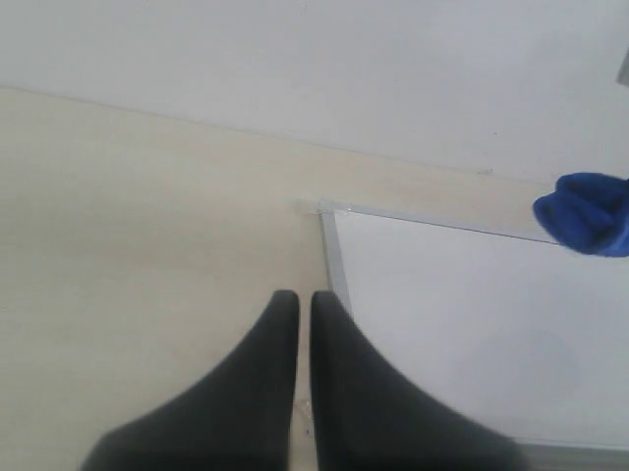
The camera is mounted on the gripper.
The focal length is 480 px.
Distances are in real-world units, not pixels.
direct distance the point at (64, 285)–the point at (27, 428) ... 5 inches.
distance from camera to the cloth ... 12 inches.
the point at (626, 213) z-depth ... 11 inches.
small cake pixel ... Not found.
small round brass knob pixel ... Can't see any small round brass knob.
